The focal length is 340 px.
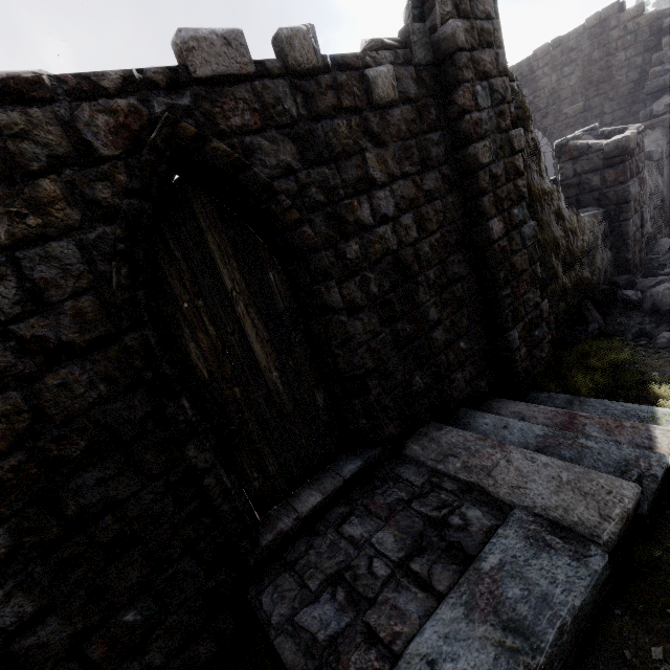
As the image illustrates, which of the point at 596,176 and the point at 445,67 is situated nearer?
the point at 445,67

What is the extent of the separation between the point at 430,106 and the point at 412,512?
513cm

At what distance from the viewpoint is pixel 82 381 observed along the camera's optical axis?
2.58 meters

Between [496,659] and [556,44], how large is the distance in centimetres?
2139

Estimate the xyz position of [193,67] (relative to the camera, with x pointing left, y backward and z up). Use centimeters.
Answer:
(116, -274, 219)

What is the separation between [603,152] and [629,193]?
1.12 meters

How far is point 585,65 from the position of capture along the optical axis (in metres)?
14.5

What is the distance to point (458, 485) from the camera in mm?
3824

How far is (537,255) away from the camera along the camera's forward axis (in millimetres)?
5805

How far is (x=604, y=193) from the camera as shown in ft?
26.6

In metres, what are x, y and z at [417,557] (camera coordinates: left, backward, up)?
(-0.79, -3.23, -2.14)

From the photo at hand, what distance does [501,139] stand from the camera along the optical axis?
498 cm

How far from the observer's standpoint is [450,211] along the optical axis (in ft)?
16.0

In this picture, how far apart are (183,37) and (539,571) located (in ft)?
17.0

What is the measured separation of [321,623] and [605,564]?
7.96ft

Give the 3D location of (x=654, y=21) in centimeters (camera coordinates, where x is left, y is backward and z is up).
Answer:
(-1202, -1259, 1178)

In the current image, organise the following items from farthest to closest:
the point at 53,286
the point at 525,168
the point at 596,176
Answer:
the point at 596,176 > the point at 525,168 > the point at 53,286

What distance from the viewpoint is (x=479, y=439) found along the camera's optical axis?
4.25m

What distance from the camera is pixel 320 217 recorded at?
3666 mm

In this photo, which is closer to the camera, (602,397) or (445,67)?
(445,67)

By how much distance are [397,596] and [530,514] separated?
1462mm

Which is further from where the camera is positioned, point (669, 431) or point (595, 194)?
point (595, 194)

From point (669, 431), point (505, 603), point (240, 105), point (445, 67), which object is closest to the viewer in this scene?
point (505, 603)
